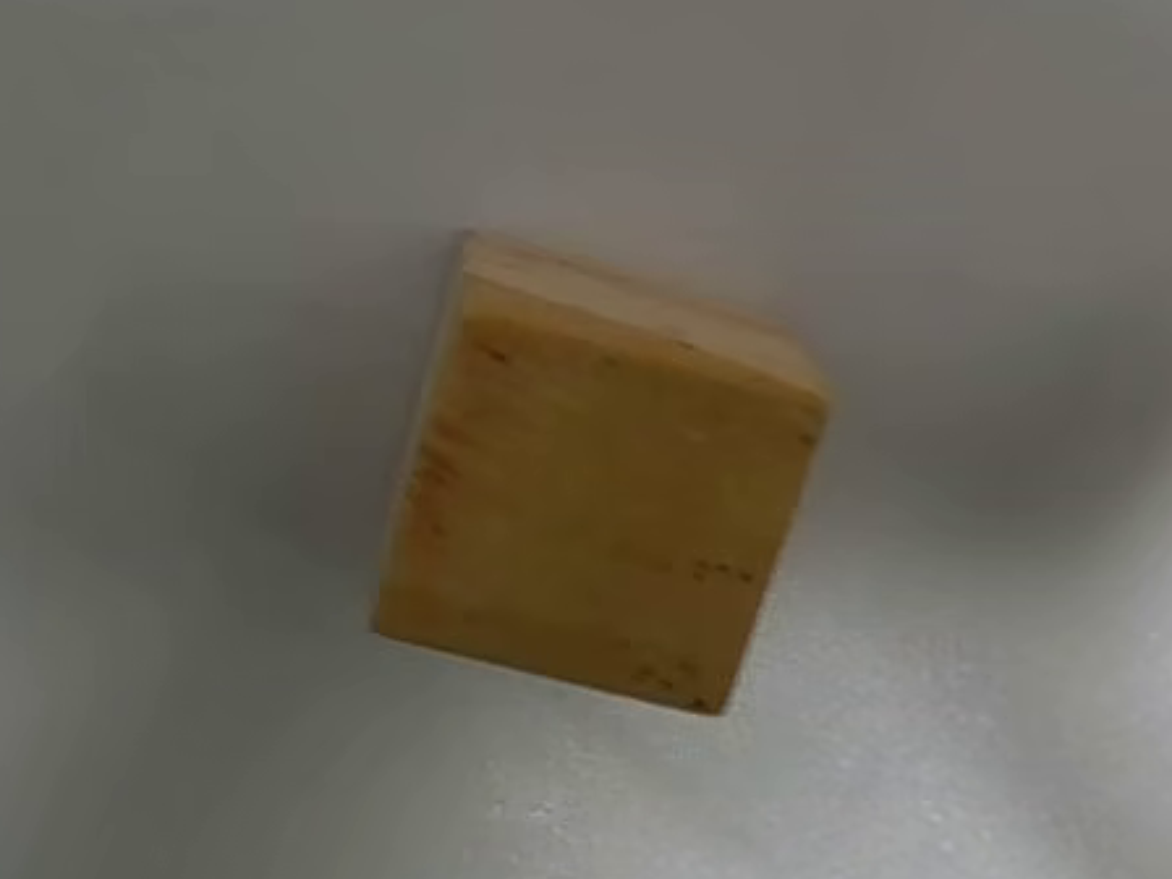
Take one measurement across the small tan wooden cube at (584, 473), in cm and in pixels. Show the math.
Physical size ≈ 2.6 cm
Edges: (415, 431), (790, 525)
Size in the image = sqrt((790 - 415)^2 + (525 - 431)^2) = 387 px
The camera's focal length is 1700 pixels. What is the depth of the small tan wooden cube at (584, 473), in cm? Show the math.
Depth = focal length * physical size / size in the image = 1700 * 2.6 / 387 = 11.4 cm
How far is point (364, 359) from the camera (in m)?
0.136
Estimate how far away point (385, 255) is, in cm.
13.3
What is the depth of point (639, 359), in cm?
11.0
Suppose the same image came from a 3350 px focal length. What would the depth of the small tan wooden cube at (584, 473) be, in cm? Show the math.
Depth = focal length * physical size / size in the image = 3350 * 2.6 / 387 = 22.5 cm
